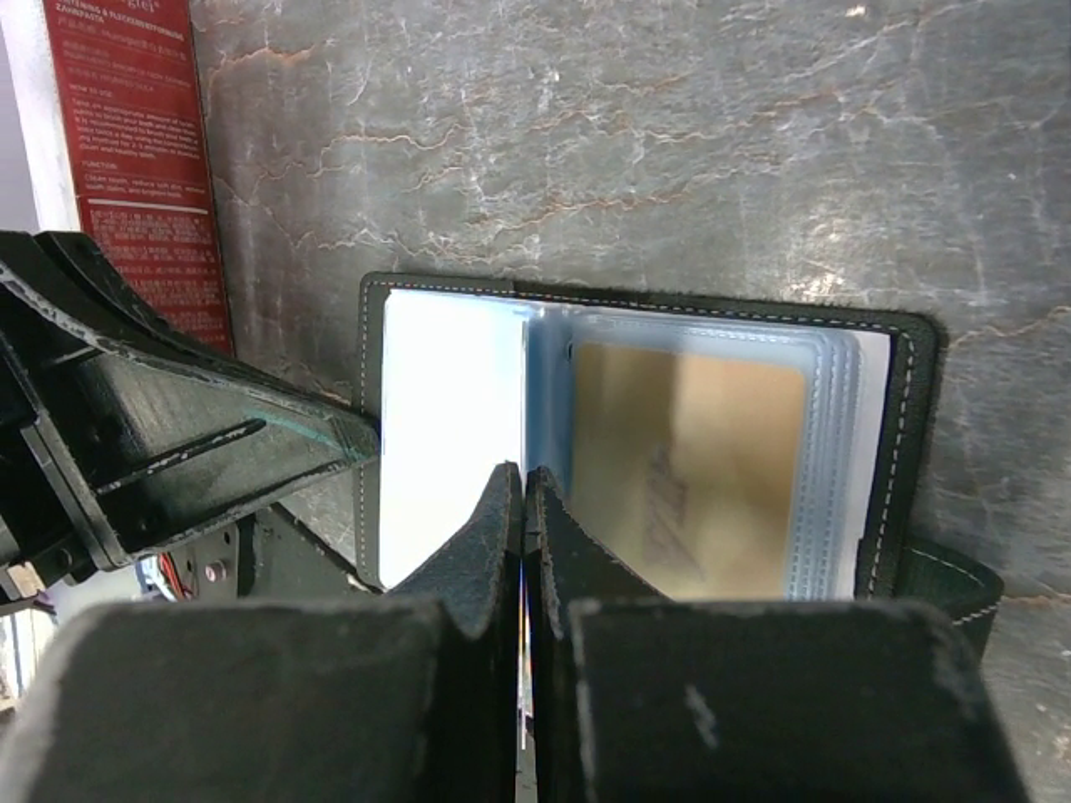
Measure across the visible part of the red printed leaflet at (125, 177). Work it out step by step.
True size ≈ 5.4 cm
Endpoints: (74, 184), (209, 167)
Apparent size = sqrt((209 - 74)^2 + (184 - 167)^2) = 136 px
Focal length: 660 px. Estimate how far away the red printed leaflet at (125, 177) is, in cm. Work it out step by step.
Depth = focal length * true size / apparent size = 660 * 5.4 / 136 = 26.2 cm
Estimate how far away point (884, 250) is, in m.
0.122
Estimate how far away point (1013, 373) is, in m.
0.112
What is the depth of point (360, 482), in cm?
23.8
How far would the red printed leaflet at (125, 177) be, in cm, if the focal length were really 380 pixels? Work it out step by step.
Depth = focal length * true size / apparent size = 380 * 5.4 / 136 = 15.1 cm
